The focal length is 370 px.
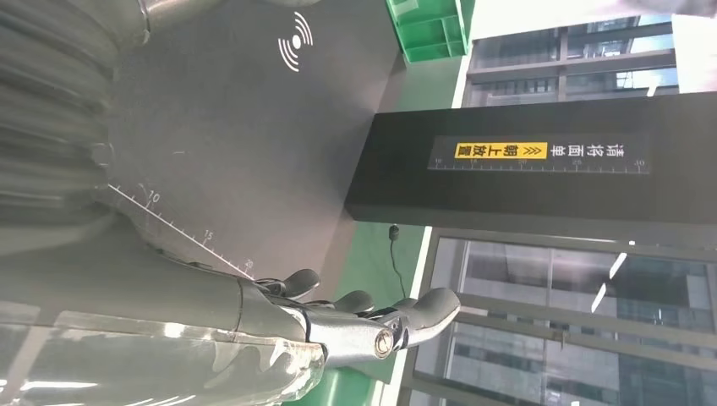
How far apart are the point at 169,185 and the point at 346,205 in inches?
7.44

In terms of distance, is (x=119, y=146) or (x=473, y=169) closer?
(x=119, y=146)

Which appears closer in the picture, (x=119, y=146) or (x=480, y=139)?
(x=119, y=146)

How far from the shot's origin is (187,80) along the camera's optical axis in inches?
7.76

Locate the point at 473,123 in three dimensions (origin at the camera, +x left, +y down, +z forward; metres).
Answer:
(-0.110, -0.080, 0.342)

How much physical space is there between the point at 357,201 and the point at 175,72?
200 millimetres

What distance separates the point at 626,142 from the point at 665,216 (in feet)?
0.216

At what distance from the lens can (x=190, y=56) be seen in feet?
0.650

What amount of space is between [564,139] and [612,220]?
0.257 ft

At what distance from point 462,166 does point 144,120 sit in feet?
0.810

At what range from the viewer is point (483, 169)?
31.4 cm

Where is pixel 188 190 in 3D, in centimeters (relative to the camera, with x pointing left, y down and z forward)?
(9.5, -1.0, 20.3)

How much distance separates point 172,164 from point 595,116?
0.317 meters

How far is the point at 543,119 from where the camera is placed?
315mm

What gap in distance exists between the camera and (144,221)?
7.16 inches

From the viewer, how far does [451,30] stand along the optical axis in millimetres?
475

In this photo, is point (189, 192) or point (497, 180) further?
point (497, 180)

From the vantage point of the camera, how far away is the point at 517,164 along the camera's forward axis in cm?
30.4

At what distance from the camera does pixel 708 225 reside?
23.1 centimetres

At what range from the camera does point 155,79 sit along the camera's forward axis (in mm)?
181

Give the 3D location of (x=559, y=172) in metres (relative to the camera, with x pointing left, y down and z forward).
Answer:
(-0.160, -0.028, 0.286)
